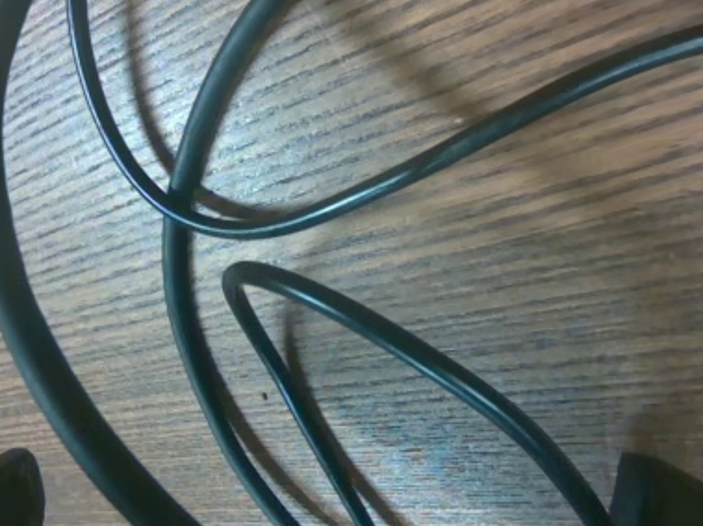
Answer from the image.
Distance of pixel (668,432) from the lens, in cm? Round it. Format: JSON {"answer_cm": 10}
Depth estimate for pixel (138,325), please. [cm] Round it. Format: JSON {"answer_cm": 13}
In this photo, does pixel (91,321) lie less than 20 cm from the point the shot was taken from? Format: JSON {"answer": true}
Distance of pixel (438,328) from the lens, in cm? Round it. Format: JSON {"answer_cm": 11}
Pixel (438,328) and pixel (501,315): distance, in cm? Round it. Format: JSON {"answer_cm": 1}
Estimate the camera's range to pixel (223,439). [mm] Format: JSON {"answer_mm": 133}
